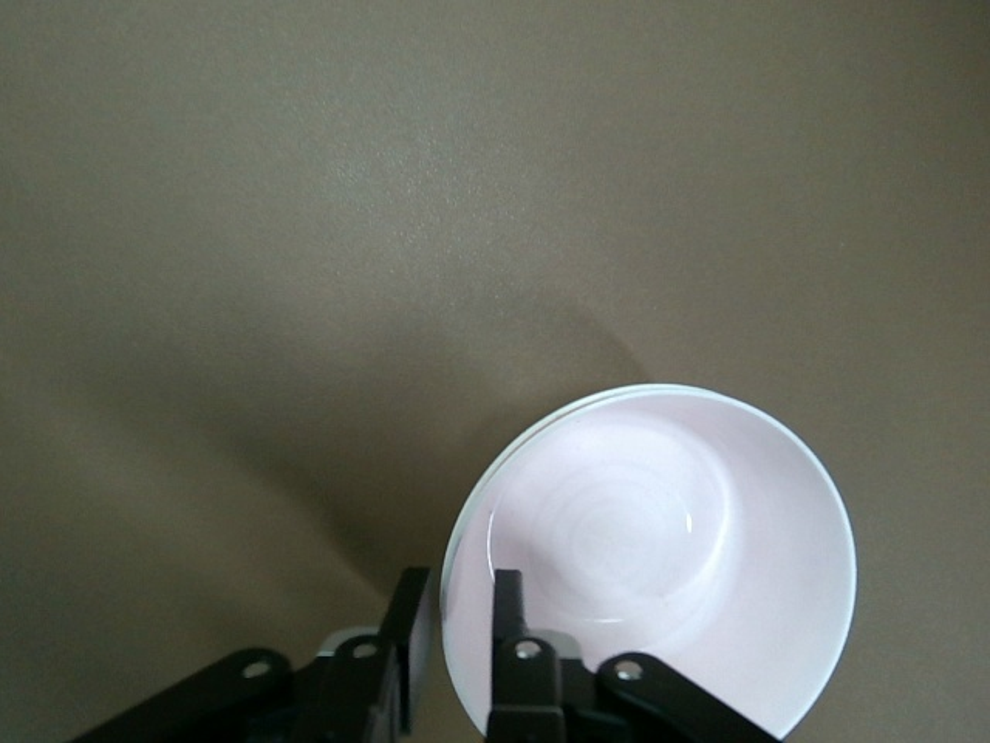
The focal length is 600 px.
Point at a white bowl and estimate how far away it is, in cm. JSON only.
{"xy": [675, 530], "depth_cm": 19.8}
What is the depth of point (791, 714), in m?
0.173
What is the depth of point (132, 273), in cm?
17.8
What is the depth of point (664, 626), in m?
0.201
